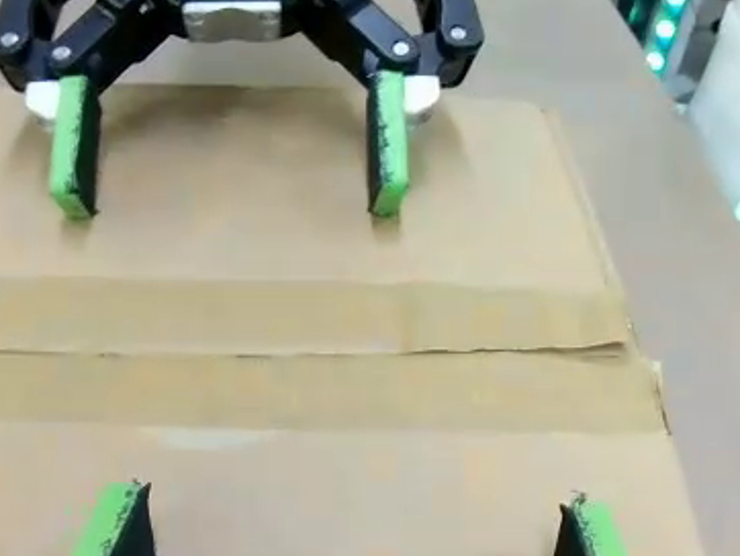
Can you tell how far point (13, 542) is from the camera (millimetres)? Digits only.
143
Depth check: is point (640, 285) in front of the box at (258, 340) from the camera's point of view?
no
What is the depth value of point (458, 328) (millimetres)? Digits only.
197
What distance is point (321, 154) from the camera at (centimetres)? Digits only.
24.4
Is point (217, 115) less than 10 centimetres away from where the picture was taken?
no
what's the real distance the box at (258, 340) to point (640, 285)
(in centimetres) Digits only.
24.6
